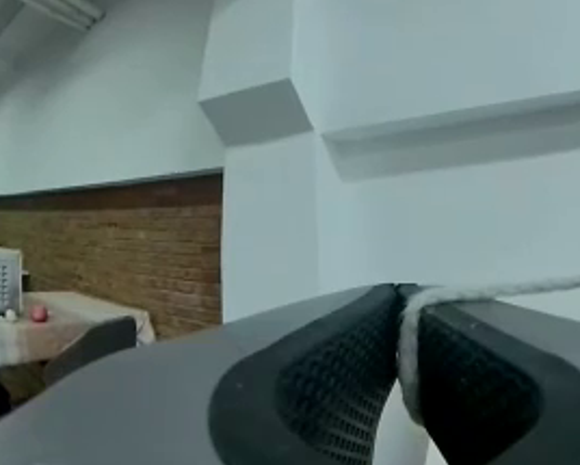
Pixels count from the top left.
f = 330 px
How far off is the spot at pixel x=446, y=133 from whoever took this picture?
103.3 centimeters from the camera.
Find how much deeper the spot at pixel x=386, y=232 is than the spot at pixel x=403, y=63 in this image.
Roughly 21.0 centimeters.
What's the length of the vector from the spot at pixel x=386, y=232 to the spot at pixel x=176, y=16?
It's about 173.3 centimeters.
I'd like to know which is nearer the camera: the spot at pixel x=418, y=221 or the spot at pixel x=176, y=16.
The spot at pixel x=418, y=221, by the look of it.
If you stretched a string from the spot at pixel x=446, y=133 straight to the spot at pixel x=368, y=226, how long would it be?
Around 45.2 centimeters.
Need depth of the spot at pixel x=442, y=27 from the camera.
I'd say 87.7 centimeters.
